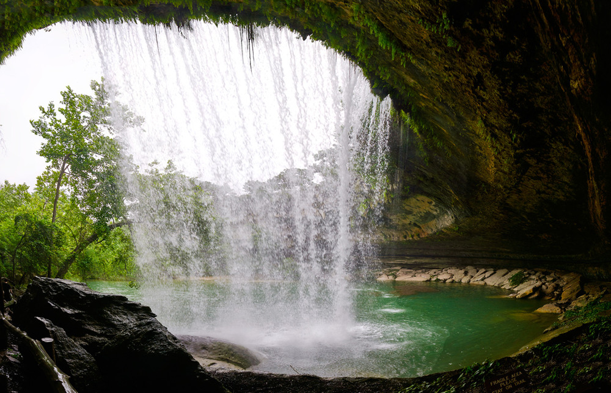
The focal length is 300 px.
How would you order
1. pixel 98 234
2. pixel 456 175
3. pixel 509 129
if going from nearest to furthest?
pixel 509 129, pixel 456 175, pixel 98 234

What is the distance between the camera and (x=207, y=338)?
6059 millimetres

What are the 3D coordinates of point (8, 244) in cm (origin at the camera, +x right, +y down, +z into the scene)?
(-943, 151, 945)

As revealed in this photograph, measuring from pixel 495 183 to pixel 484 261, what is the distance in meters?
8.46

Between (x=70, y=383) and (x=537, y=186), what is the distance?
26.5ft

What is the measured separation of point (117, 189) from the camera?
11.2 metres

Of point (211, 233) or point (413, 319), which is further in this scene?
point (211, 233)

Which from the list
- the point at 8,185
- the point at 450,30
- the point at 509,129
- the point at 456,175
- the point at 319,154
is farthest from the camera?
the point at 8,185

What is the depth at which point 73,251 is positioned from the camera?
11.3 m

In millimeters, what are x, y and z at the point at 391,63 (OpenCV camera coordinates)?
(1567, -2420, 5430)

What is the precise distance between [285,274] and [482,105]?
57.1 feet

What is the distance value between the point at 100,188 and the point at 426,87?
1147 centimetres

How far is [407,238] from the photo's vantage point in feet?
47.4

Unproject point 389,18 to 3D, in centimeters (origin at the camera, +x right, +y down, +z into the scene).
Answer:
(117, -247, 412)

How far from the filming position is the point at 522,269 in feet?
39.4

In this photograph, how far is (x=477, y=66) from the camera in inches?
157

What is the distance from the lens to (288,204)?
18453 millimetres

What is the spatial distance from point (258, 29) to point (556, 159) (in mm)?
5895

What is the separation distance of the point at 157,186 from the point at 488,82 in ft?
39.7

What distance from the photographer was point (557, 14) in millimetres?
2838

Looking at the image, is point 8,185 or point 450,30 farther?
point 8,185

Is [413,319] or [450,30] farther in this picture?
[413,319]

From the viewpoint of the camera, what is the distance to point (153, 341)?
144 inches
